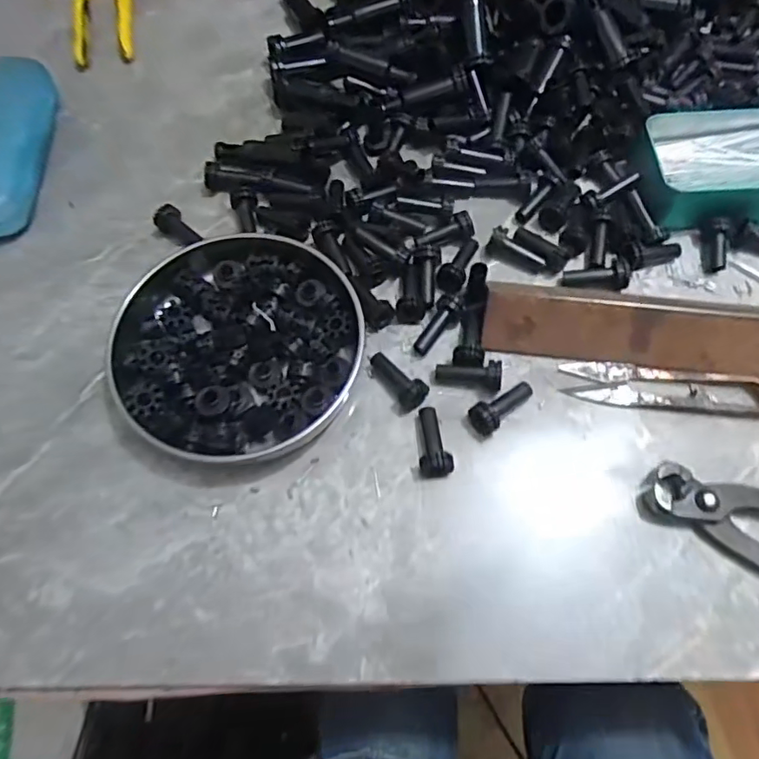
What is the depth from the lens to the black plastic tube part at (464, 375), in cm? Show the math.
Opposite edges: (434, 377), (502, 377)
True size across the line of sight ≈ 3.9 cm
Size in the image = 502 − 434 = 68 px
Focal length ≈ 550 px
Depth = focal length × true size ÷ size in the image = 550 × 3.9 ÷ 68 = 31.5 cm
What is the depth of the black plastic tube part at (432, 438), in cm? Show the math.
Opposite edges: (433, 407), (435, 478)
True size across the line of sight ≈ 3.9 cm
Size in the image = √((435 − 433)² + (478 − 407)²) = 71 px
Depth = focal length × true size ÷ size in the image = 550 × 3.9 ÷ 71 = 30.2 cm
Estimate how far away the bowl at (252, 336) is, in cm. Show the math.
Opposite edges: (108, 349), (364, 349)
True size across the line of sight ≈ 14.7 cm
Size in the image = 364 − 108 = 256 px
Depth = focal length × true size ÷ size in the image = 550 × 14.7 ÷ 256 = 31.6 cm
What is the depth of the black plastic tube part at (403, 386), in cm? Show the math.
Opposite edges: (372, 356), (421, 404)
True size across the line of sight ≈ 3.9 cm
Size in the image = √((421 − 372)² + (404 − 356)²) = 69 px
Depth = focal length × true size ÷ size in the image = 550 × 3.9 ÷ 69 = 31.1 cm
